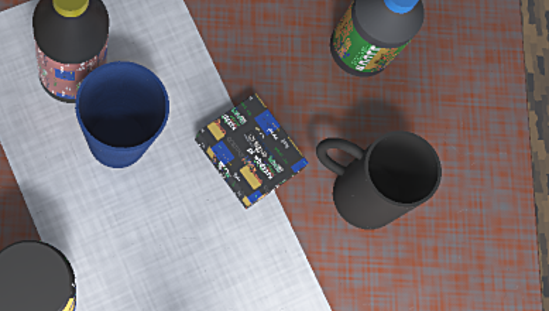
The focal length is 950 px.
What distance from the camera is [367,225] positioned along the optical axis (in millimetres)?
941

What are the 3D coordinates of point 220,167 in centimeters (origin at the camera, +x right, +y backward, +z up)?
(-5.2, -92.5, -1.2)

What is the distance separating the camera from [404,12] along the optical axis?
888 mm

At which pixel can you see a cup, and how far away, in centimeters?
[122, 112], 93.1 centimeters

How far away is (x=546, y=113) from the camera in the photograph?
1832 millimetres

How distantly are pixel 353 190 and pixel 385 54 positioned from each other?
0.140m

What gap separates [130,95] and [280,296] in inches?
9.42

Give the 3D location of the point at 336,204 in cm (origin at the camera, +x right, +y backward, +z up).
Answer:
(6.0, -95.3, -4.8)

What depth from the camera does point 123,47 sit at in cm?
95.7

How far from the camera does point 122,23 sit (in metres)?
0.963

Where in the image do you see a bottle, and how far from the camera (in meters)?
(69,37), 0.793 meters

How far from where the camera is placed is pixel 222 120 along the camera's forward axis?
3.035ft

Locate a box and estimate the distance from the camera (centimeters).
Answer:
(250,150), 92.3 centimeters

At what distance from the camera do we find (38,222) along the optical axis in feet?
2.936

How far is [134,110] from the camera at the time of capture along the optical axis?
3.015 ft
